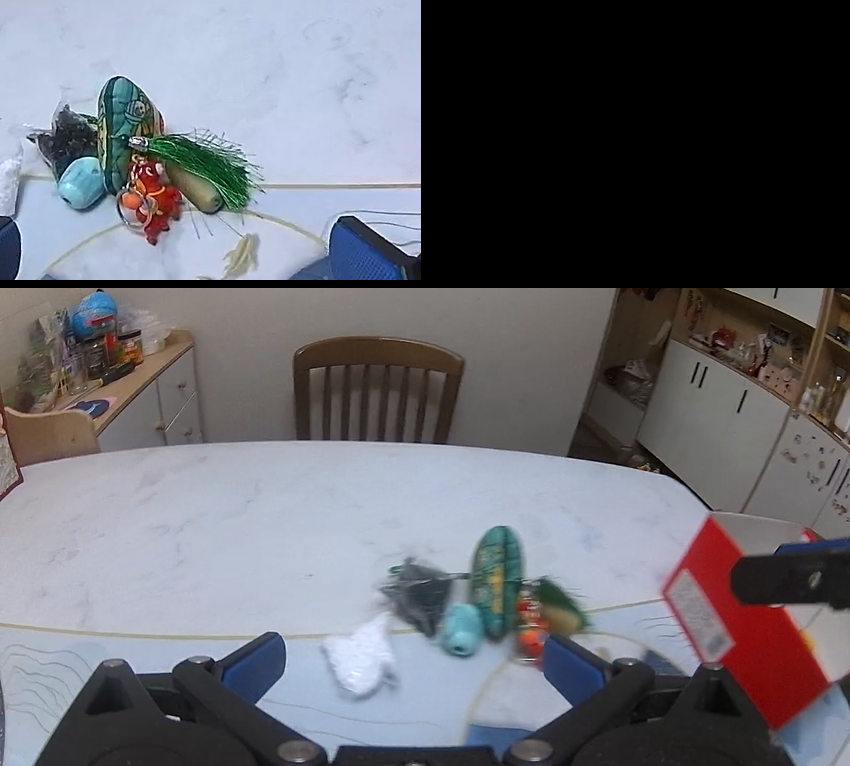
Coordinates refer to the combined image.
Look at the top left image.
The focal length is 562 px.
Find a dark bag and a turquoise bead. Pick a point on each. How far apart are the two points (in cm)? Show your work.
Dark bag: pixel (66, 143), depth: about 42.0 cm
Turquoise bead: pixel (82, 181), depth: about 38.9 cm
Gap across the image: about 3.0 cm
Depth gap = 42.0 - 38.9 = 3.1 cm
Distance = sqrt(gap across the image^2 + depth gap^2) = sqrt(3.0^2 + 3.1^2) = 4.3 cm
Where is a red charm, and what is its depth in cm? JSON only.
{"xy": [153, 199], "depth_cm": 36.4}
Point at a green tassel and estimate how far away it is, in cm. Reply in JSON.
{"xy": [208, 169], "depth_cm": 37.4}
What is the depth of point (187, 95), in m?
0.47
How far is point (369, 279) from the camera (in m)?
0.10
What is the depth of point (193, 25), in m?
0.53
